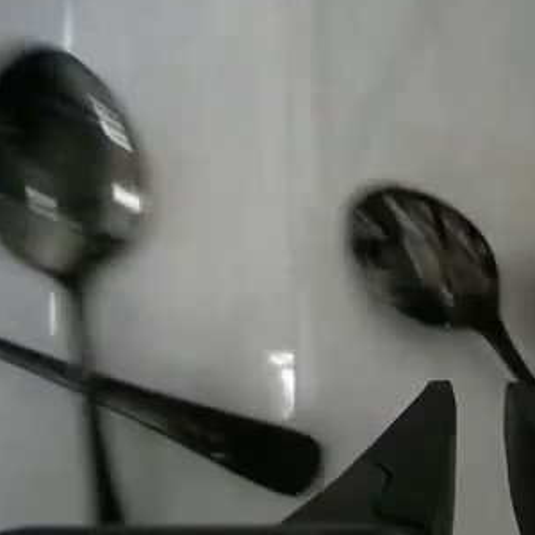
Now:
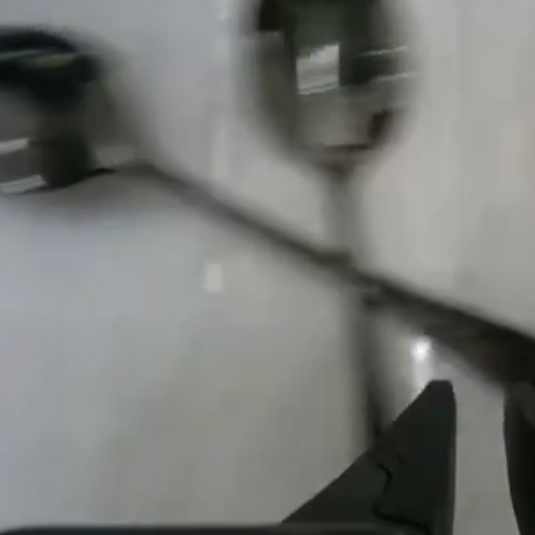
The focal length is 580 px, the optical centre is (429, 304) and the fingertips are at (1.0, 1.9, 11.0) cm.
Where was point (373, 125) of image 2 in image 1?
[104, 239]
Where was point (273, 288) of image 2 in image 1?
out of view
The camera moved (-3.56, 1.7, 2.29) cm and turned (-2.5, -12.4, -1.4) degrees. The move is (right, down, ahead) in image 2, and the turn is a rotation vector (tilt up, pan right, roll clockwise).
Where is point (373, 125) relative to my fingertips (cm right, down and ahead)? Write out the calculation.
In image 1: (104, 239)
Lens distortion: small
Without the rotation = (104, 239) rotated by (2.5, 12.4, 1.4) degrees = (254, 214)
Disparity in x = 254 - 373 = -119 px
Pixels from centre = 254 - 429 = -175 px
Depth = (focal length * move right - pixels from centre * move ahead) / disparity = (580 * (-3.56) - (-175) * 2.29) / (-119) = (-2064.8 - (-400.75)) / (-119) = -1664.05 / (-119) = 14.0 cm
Right of the camera = (x - centre x) * depth / focal length = (373 - 429) * 14.0 / 580 = -1.4 cm
Down from the camera = (y - centre y) * depth / focal length = (125 - 304) * 14.0 / 580 = -4.3 cm
From the fingertips = (right, down, depth) - fingertips = (-1.4, -4.3, 14.0) - (1.0, 1.9, 11.0) = (-2.4, -6.2, 3.0) cm
Would the fingertips close on that exact spot? no
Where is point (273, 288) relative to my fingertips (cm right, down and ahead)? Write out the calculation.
In image 1: out of view, so can't triangulate
Depth by eye ~ 13.5 cm
Right of the camera = (x - centre x) * depth / focal length = (273 - 429) * 13.5 / 580 = -3.6 cm
Down from the camera = (y - centre y) * depth / focal length = (288 - 304) * 13.5 / 580 = -0.4 cm
From the fingertips = (right, down, depth) - fingertips = (-3.6, -0.4, 13.5) - (1.0, 1.9, 11.0) = (-4.6, -2.3, 2.5) cm
Would the fingertips close on that exact spot? no
